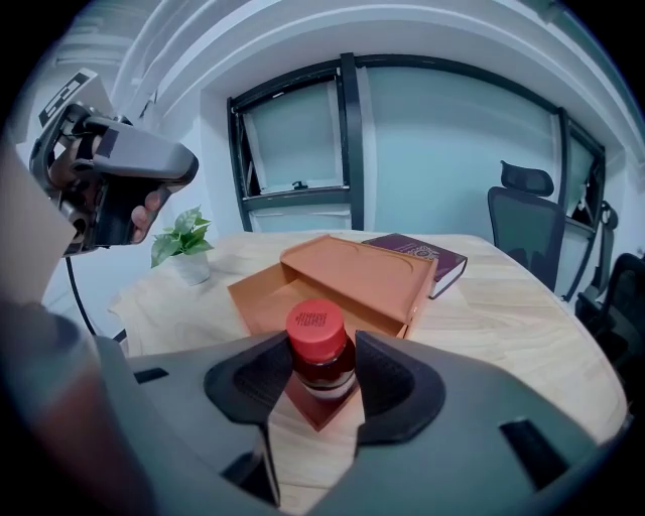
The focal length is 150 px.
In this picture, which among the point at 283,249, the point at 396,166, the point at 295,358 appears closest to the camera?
the point at 295,358

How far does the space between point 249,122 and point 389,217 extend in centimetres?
131.5

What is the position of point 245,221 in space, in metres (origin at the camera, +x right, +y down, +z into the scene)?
(-0.663, -0.293, 1.175)

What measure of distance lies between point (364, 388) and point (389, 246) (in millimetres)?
328

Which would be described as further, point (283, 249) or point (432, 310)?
point (283, 249)

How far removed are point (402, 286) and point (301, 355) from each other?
0.488ft

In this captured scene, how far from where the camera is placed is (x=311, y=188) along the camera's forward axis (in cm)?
105.4

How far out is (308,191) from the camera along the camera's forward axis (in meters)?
0.962

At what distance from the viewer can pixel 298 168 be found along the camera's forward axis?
3.529ft

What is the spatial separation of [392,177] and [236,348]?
1.049 m

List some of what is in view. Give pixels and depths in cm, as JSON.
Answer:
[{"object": "box", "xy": [353, 274], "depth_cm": 22.1}, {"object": "small bottle", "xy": [319, 353], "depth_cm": 8.6}]

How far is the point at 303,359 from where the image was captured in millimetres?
93

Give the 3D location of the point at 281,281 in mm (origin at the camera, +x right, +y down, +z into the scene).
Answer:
(-88, 52, 302)

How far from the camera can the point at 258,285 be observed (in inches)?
10.56

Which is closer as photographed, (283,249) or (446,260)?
(446,260)

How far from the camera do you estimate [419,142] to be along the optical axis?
69.9 cm

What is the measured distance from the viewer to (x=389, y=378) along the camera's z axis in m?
0.067

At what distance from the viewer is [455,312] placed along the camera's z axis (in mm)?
202
